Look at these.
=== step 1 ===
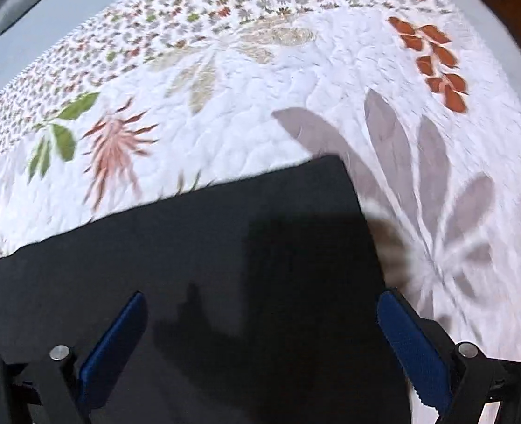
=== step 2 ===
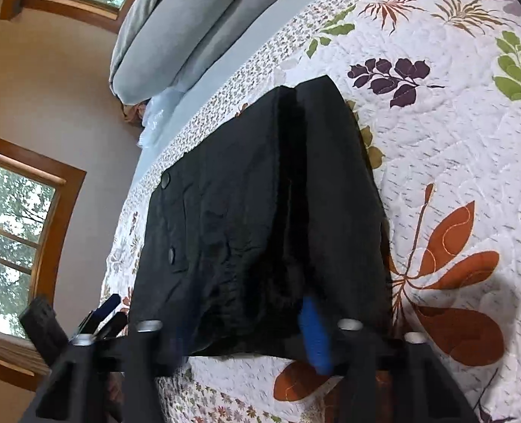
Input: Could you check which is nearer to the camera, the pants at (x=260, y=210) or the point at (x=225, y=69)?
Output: the pants at (x=260, y=210)
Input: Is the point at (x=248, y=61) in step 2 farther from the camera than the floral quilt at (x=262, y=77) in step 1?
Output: yes
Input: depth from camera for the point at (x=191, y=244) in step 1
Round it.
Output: 18cm
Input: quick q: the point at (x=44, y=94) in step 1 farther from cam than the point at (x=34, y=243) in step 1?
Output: yes
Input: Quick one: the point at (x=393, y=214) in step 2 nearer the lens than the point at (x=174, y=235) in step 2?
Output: yes
